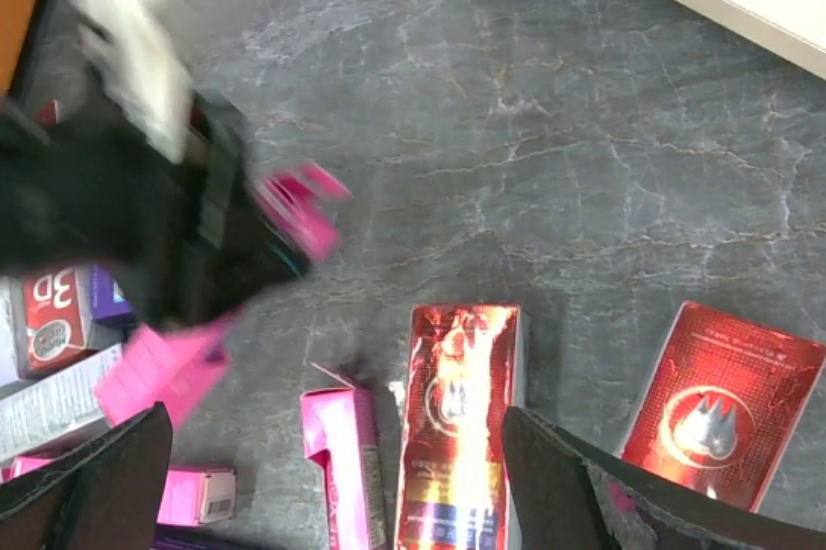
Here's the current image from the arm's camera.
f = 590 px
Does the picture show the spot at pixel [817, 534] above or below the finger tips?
below
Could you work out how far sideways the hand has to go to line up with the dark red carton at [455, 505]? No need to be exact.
right by 2 inches
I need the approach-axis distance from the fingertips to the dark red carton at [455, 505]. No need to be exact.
2 inches
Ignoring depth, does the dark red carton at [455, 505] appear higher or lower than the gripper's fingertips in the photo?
lower
